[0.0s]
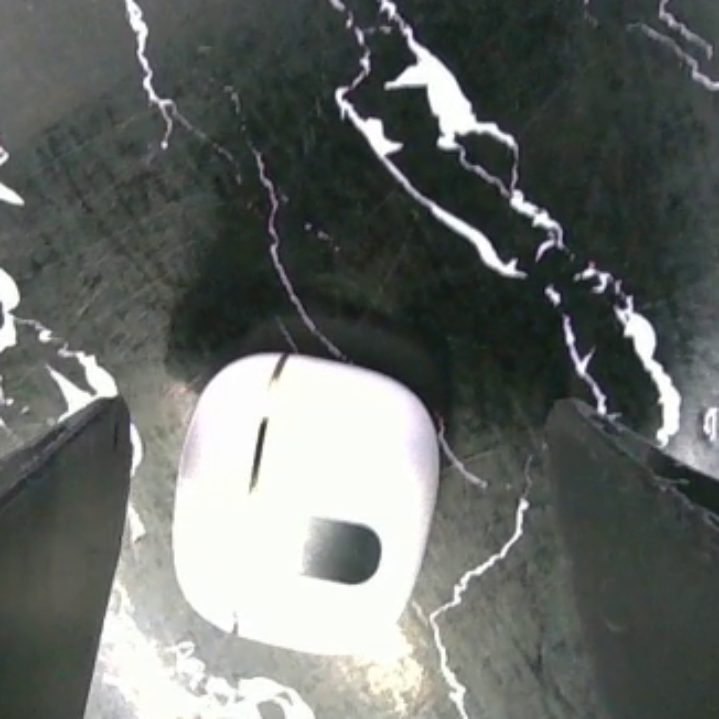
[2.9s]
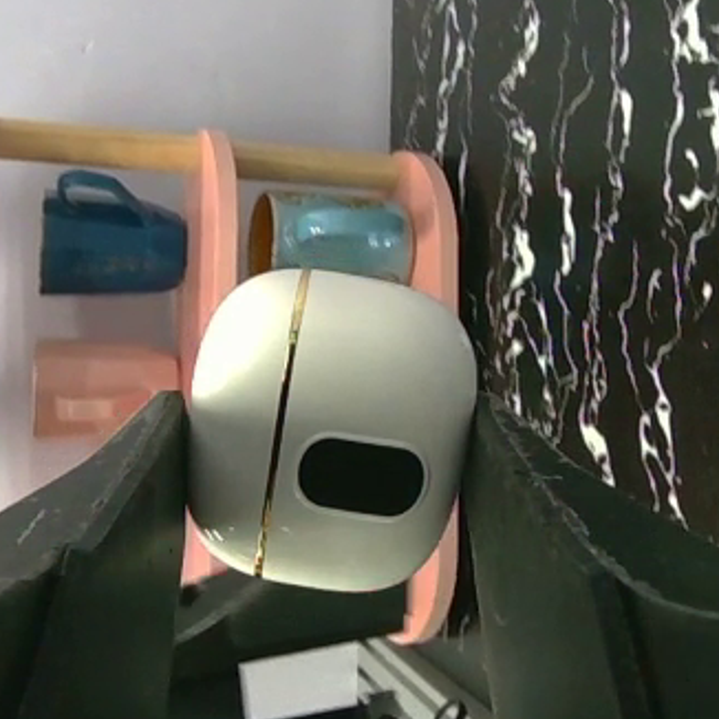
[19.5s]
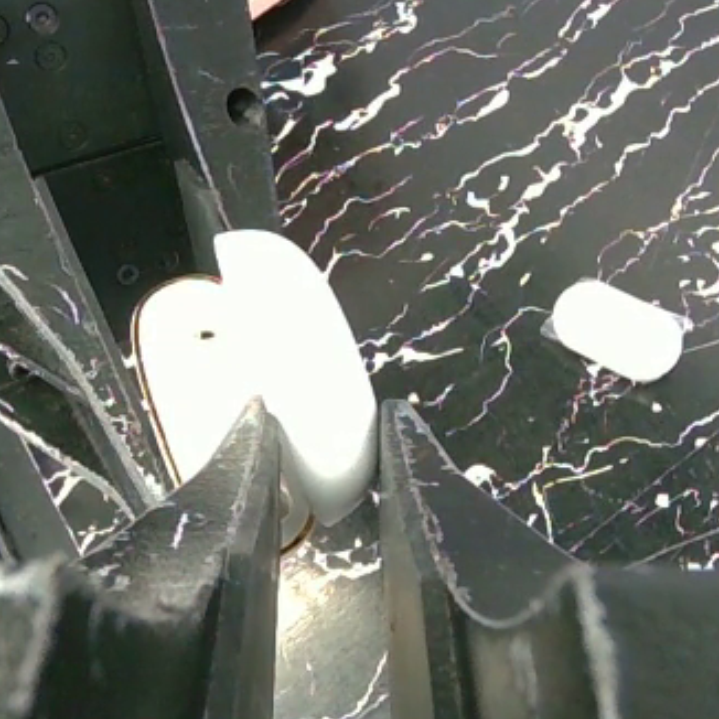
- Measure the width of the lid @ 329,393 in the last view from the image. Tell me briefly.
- The lid @ 329,393 in the last view measures 1.8 centimetres across.
